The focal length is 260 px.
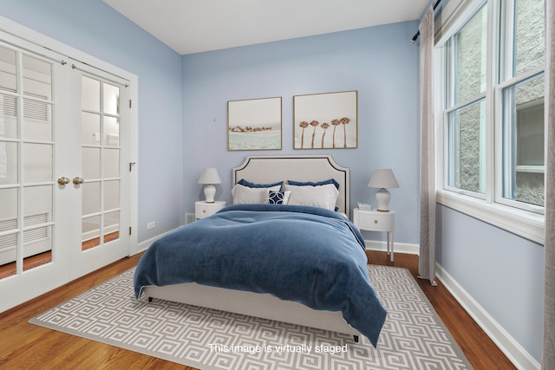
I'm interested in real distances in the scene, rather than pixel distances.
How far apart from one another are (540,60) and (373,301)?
1591 mm

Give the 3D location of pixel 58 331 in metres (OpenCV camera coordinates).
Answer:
(-1.41, 0.94, 1.69)

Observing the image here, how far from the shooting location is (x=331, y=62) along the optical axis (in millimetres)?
3449

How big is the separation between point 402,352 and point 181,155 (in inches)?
145

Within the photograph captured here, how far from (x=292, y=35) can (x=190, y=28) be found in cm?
131

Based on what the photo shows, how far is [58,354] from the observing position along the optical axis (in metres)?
1.48

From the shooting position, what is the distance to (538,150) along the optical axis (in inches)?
56.7

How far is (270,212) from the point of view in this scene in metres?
2.47

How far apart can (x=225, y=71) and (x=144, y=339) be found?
347 centimetres

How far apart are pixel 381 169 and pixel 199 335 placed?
2445mm

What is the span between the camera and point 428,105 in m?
2.50

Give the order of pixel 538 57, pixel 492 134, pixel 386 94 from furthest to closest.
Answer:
pixel 386 94 → pixel 492 134 → pixel 538 57

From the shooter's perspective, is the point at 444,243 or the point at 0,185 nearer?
the point at 0,185

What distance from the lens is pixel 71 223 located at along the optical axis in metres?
2.46

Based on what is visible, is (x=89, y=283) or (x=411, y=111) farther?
(x=411, y=111)

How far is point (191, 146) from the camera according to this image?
408 cm

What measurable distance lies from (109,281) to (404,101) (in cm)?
375

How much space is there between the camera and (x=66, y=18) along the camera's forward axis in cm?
237

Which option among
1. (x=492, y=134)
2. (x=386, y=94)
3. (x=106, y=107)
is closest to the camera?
(x=492, y=134)

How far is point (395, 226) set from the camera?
3.32 m

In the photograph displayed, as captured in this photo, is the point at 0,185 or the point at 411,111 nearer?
the point at 0,185

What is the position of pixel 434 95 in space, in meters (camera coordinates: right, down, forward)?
(1.47, -0.84, 2.47)

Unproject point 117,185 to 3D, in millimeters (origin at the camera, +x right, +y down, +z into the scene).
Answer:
(-1810, 0, 2975)
